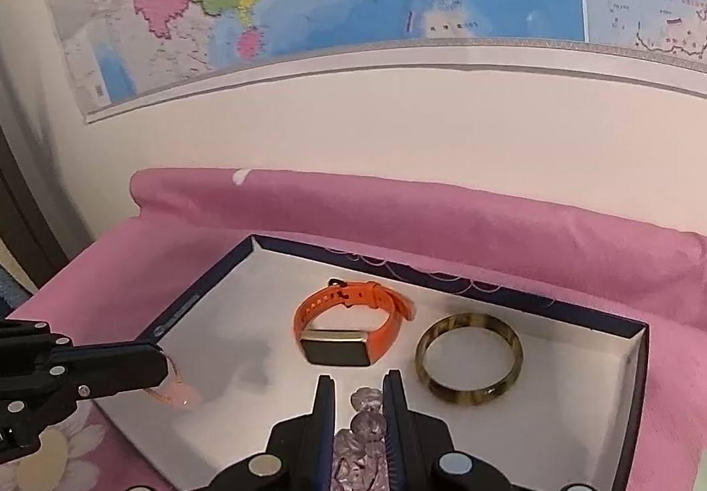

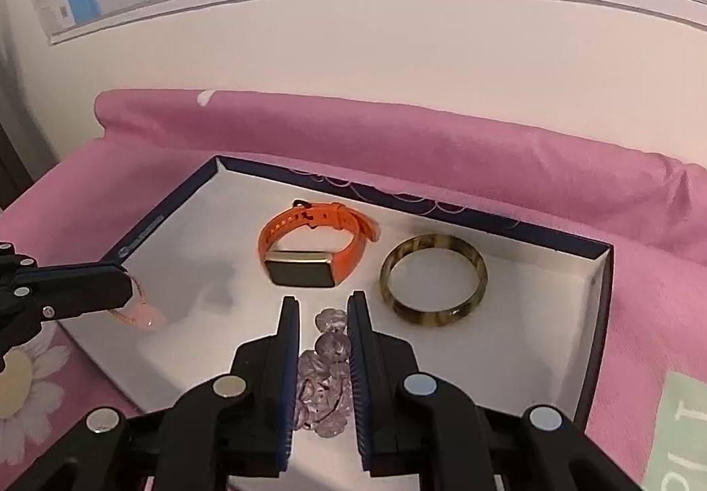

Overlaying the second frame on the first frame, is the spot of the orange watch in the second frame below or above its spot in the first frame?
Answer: above
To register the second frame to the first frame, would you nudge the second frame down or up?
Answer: down
